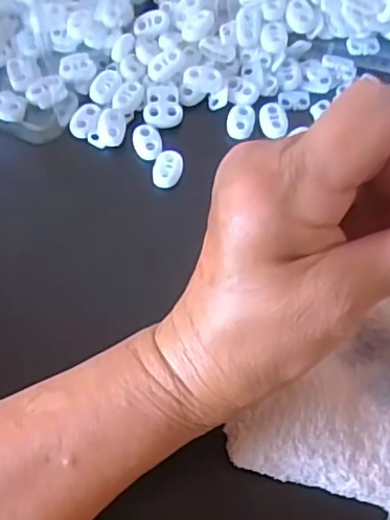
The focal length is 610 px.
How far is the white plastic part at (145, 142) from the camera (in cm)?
34.5
